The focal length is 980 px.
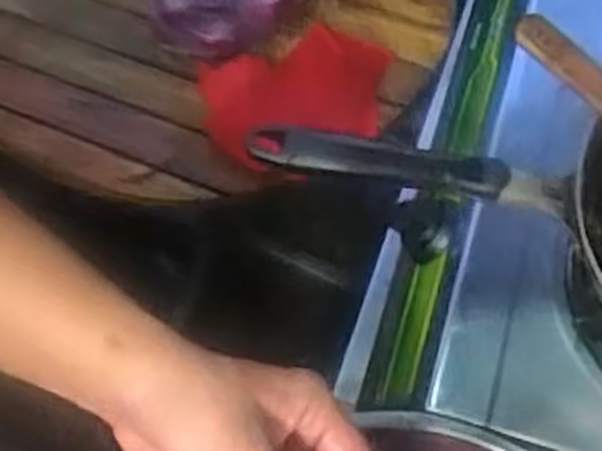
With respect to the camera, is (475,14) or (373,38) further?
(373,38)

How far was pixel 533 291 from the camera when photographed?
67.7cm

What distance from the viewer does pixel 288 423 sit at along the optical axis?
461 millimetres

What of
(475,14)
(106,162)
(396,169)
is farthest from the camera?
(106,162)

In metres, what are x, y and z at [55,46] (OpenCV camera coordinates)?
(-0.269, -0.197, 1.062)

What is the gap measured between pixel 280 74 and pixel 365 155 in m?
0.424

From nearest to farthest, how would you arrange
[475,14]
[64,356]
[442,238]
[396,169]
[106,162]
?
[64,356], [396,169], [442,238], [475,14], [106,162]

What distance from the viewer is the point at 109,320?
0.455 meters

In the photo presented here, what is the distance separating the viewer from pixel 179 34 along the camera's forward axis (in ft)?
3.380

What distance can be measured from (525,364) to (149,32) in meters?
0.587

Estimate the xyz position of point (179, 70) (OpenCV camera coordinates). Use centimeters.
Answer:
(-12.8, -16.4, 102.8)

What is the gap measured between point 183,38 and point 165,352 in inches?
25.05

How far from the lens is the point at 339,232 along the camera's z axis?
1.588 m

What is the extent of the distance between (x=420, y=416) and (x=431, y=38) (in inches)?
21.71

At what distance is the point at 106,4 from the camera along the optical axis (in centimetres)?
108.9

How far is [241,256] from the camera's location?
5.281 feet

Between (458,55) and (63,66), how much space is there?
43.8 cm

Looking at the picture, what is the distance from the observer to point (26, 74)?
1047 millimetres

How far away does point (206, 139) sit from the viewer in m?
0.987

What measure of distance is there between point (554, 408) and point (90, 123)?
0.575 metres

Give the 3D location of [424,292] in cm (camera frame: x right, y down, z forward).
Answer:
(8.9, 4.8, 71.4)

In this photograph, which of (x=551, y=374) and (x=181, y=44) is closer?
(x=551, y=374)

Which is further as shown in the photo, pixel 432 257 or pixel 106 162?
pixel 106 162
